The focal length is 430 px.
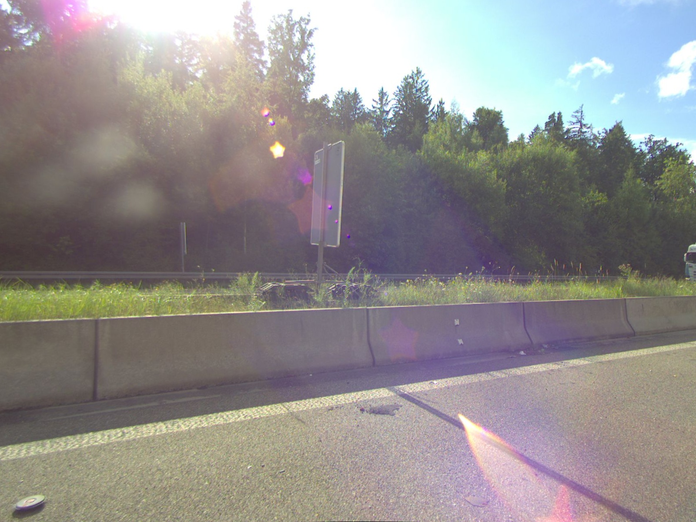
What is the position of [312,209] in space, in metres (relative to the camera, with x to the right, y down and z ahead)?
(-0.63, -0.90, 7.73)

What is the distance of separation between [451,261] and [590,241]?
71.7ft

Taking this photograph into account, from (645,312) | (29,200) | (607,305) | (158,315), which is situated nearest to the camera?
(158,315)

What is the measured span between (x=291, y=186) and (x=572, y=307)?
68.2 ft

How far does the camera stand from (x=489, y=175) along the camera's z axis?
3548cm

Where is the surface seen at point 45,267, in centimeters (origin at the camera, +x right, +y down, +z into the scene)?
(-1558, 31, 2285)

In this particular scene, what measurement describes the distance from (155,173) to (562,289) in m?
20.8

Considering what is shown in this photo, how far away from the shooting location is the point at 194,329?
17.5 feet

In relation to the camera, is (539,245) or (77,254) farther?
(539,245)

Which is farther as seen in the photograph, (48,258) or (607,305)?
(48,258)

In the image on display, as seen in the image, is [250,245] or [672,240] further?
[672,240]

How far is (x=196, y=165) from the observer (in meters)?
24.5

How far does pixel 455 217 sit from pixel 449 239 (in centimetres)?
245

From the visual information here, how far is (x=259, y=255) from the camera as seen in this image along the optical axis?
91.4 feet

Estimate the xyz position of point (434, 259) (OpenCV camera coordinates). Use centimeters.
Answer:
(714, -12, 3483)

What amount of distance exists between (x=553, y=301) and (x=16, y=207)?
79.7 feet

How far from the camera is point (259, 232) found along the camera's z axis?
29.6 meters

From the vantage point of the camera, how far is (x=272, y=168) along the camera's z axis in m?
27.0

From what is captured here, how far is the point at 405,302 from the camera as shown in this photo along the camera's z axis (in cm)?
692

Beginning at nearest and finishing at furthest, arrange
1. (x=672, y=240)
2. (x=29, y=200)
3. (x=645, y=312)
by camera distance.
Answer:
(x=645, y=312) → (x=29, y=200) → (x=672, y=240)

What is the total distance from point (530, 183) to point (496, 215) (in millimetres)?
4292

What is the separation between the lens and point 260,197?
26.9m

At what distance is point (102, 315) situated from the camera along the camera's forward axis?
16.3 ft
